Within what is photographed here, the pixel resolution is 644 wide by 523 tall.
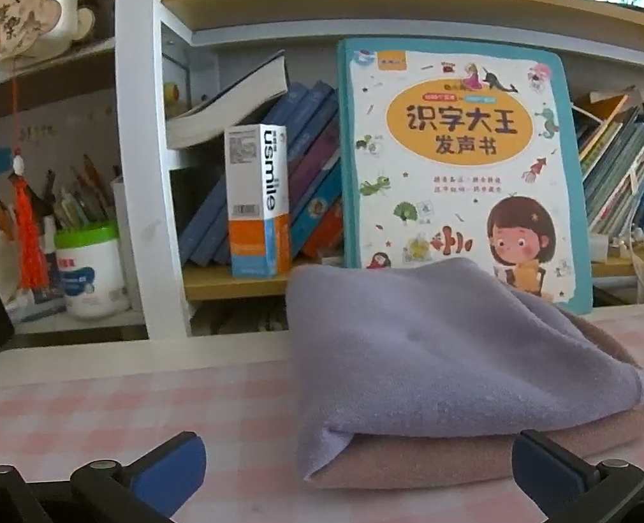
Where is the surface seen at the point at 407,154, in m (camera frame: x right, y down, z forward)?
(0.078, -0.100, 0.429)

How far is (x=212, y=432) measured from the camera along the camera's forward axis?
269 millimetres

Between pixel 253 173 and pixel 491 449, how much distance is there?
31.5cm

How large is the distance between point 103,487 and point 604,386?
21.3cm

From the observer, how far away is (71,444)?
0.26m

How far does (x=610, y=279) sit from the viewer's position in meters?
0.45

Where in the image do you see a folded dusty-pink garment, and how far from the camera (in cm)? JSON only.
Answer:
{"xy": [423, 464], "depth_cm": 19.5}

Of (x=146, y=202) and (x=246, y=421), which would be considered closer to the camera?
(x=246, y=421)

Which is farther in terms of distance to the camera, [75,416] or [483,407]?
[75,416]

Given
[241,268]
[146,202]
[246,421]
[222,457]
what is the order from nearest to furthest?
[222,457] → [246,421] → [146,202] → [241,268]

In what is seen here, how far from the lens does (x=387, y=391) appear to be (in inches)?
7.57

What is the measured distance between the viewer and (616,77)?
1.848ft

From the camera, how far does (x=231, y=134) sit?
426 millimetres

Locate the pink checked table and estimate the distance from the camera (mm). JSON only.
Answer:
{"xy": [104, 422], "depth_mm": 283}

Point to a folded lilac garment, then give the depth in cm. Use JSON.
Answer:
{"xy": [442, 352], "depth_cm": 22.8}

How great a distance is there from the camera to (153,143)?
15.44 inches

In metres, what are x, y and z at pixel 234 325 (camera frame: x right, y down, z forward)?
(-0.088, 0.062, 0.466)

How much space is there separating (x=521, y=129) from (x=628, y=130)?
188 mm

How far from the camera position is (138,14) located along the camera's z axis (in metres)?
0.36

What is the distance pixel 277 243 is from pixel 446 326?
9.09 inches
